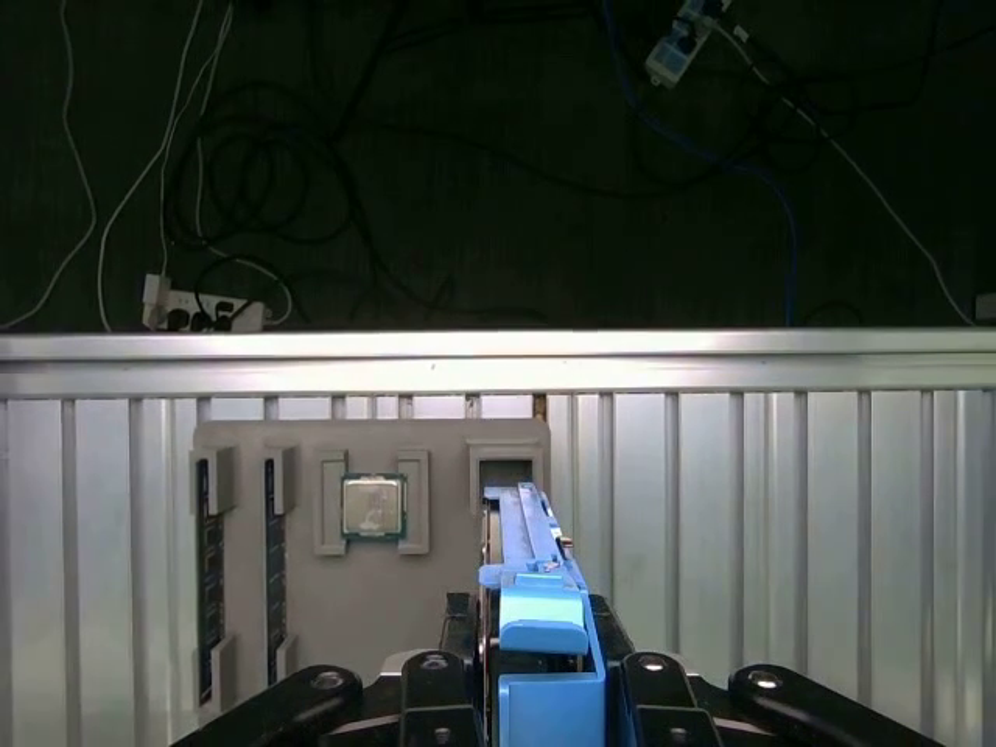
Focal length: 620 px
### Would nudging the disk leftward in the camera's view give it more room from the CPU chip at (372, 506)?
no

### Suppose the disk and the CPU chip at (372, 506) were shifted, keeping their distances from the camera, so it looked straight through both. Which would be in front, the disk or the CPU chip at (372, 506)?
the disk

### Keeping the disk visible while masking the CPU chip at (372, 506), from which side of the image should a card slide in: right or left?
left

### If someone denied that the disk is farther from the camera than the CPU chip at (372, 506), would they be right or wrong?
right

